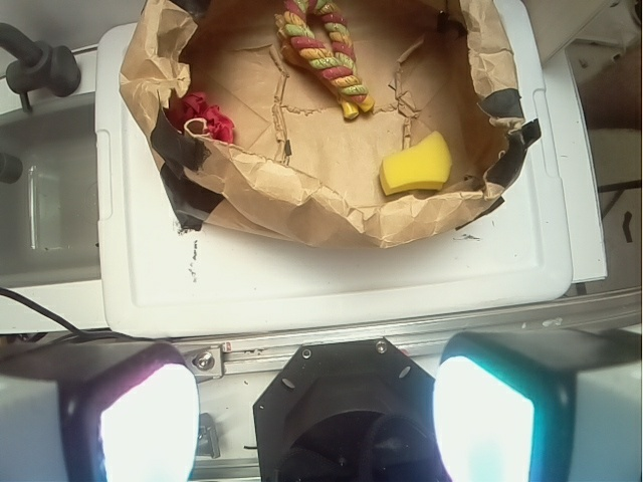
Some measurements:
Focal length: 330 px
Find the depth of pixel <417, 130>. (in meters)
Maybe 0.295 m.
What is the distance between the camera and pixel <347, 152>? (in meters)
Pixel <347, 152> sits about 0.297 m away.
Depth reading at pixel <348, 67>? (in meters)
0.268 m, roughly.
